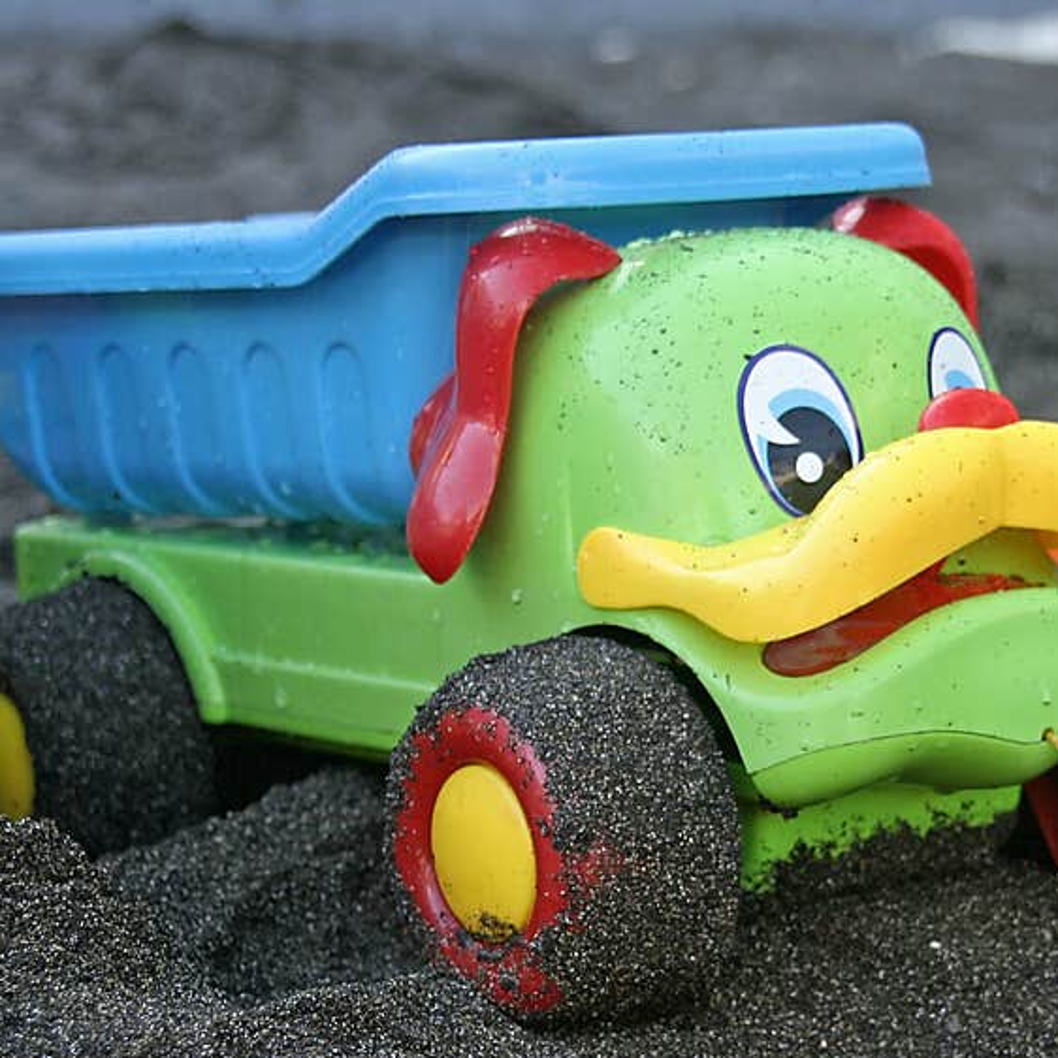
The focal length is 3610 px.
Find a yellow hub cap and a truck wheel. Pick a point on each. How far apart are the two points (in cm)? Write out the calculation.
Yellow hub cap: at (482, 853), depth ≈ 80.3 cm
Truck wheel: at (569, 829), depth ≈ 78.2 cm
Gap in the image plane ≈ 2.2 cm
Depth gap = 80.3 − 78.2 = 2.1 cm
Straight-line distance = √(gap in the image plane² + depth gap²) = √(2.2² + 2.1²) = 3.0 cm
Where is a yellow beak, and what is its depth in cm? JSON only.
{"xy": [898, 529], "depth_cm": 80.0}
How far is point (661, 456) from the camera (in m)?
0.821
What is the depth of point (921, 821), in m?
0.865
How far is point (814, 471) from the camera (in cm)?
83.2
